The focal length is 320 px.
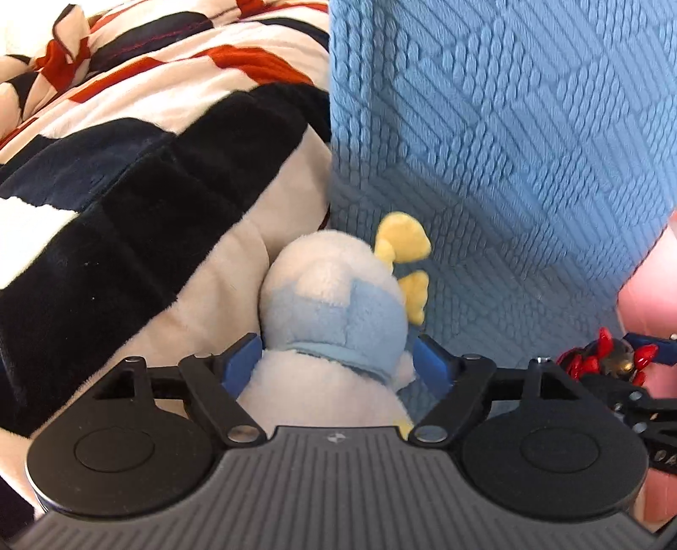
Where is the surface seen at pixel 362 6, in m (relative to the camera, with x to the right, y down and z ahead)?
(0.015, -0.176, 0.150)

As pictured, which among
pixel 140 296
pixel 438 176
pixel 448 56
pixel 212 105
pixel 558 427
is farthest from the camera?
pixel 438 176

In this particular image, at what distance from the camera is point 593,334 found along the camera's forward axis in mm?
268

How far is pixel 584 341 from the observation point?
10.44 inches

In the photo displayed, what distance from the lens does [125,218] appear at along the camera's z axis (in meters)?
0.148

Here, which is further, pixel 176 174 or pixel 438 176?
pixel 438 176

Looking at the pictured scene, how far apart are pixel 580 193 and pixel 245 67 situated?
0.333 meters

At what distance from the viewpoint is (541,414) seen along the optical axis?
0.063m

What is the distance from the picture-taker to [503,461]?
0.170 ft

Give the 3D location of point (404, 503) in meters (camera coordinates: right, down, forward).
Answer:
(0.011, 0.040, 0.045)

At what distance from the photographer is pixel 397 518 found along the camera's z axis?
0.138ft

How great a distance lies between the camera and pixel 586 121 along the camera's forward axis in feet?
0.565

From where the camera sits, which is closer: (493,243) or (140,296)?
(140,296)

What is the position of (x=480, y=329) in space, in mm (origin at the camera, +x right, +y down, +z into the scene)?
(136, 49, 287)

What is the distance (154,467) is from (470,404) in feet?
0.247

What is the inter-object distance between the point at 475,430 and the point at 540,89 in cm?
23.3

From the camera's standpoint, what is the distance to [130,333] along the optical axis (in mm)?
129

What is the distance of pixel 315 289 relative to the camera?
0.533 feet

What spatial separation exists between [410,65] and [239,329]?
0.697 feet

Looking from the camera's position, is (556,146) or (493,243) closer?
(556,146)

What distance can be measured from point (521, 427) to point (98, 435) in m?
0.100

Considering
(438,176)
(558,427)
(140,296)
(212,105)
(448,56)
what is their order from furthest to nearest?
(438,176) → (212,105) → (448,56) → (140,296) → (558,427)

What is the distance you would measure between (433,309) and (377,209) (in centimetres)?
10.9
